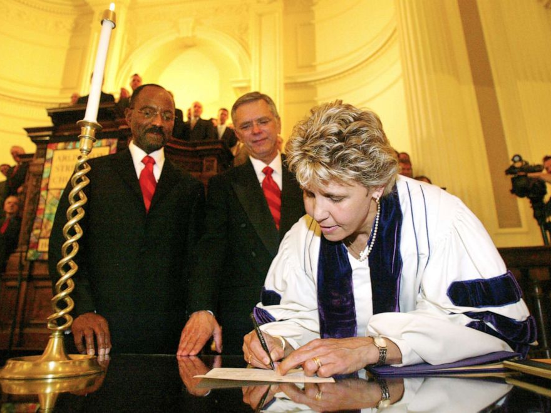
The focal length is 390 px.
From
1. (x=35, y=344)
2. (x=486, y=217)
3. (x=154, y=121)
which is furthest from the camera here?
(x=486, y=217)

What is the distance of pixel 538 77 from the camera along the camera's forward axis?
6140 millimetres

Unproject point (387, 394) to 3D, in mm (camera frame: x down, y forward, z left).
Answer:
(335, 685, -200)

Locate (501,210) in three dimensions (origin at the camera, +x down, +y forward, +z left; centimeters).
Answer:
(6, 560, -333)

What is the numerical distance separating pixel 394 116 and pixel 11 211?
711 cm

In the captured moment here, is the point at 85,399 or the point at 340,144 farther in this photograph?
the point at 340,144

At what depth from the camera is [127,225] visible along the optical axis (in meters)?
1.97

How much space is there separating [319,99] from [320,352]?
9759 mm

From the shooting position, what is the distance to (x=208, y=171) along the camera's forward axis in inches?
188

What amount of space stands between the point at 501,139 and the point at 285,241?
561cm

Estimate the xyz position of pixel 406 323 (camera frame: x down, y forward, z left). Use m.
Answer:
(0.33, 1.08, -0.37)

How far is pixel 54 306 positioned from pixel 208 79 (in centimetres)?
1060

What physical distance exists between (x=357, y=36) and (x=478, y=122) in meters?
5.13

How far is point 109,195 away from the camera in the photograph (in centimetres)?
203

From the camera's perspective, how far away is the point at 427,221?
129 centimetres

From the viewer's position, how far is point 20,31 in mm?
11403

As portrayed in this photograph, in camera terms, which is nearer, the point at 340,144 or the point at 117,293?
the point at 340,144

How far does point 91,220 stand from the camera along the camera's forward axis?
199 centimetres

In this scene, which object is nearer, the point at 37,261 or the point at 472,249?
the point at 472,249

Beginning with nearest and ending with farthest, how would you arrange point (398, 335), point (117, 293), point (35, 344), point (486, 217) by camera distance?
point (398, 335) < point (117, 293) < point (35, 344) < point (486, 217)

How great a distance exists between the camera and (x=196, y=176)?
4768mm

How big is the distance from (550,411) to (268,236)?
1.57 m

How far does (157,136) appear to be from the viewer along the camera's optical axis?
7.22 ft
